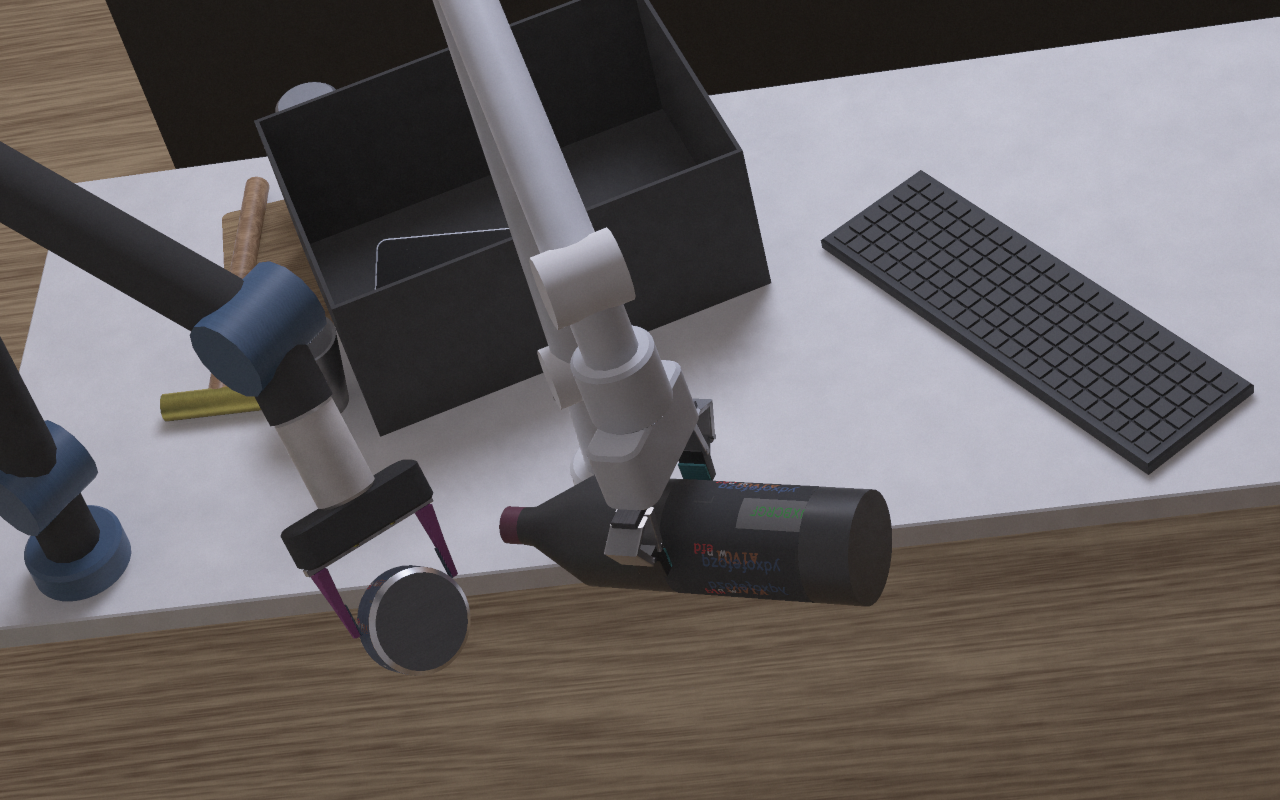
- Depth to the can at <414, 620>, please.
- 2.12 m
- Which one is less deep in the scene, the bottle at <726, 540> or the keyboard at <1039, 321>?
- the bottle
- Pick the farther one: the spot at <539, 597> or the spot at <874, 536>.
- the spot at <539, 597>
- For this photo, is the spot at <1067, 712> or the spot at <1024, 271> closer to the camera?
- the spot at <1024, 271>
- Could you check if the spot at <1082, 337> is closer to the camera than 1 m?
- no
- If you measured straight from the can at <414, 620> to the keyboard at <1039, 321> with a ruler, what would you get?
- 0.69 m
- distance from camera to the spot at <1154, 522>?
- 3.30 m
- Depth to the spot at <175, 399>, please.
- 2.61 m
